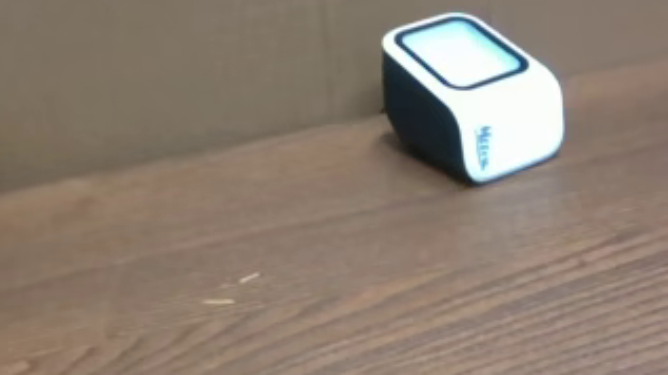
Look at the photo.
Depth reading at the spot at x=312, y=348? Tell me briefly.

Somewhere near 37.2 cm.

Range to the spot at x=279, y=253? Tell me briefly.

Estimated at 45.8 cm.

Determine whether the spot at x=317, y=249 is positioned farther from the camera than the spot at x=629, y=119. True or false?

false

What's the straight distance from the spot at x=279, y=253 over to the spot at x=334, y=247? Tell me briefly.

Estimated: 3.7 cm.

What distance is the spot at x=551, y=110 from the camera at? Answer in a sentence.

It's 52.3 cm away.

